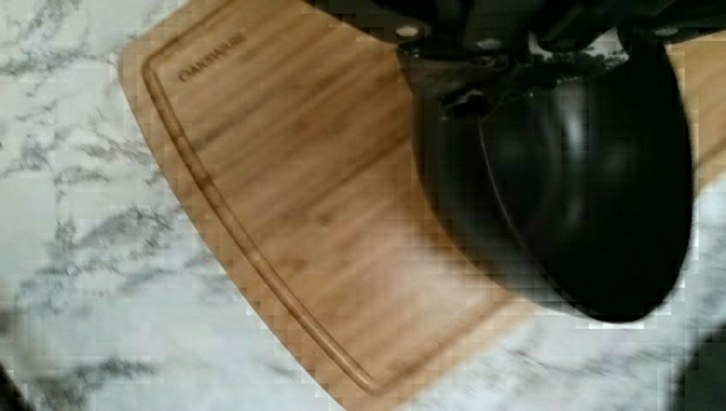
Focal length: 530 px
How far is pixel 324,278 from where the picture was taken? Answer in a sentence.
It's 33.1 cm away.
How far is pixel 480,343 from where the picture was taken? Answer in a sentence.
It's 32.8 cm away.
How far is pixel 199,26 from where the picture was taken? Answer in a sentence.
It's 34.3 cm away.
How far is pixel 319,65 from where the picture was taken? Answer in a sentence.
It's 33.9 cm away.
How far is pixel 120,290 from where the picture was taken? Answer in a sentence.
It's 35.3 cm away.
